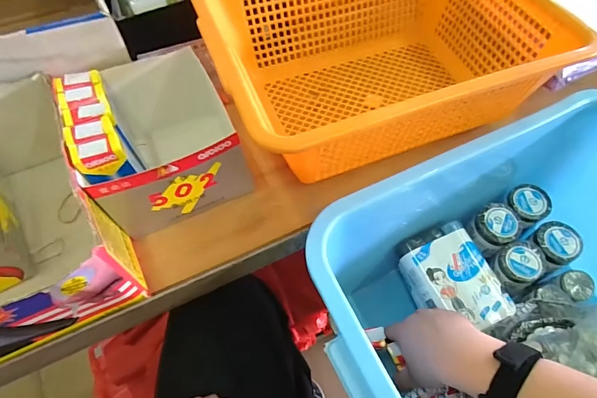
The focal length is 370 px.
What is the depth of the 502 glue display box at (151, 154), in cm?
39.5
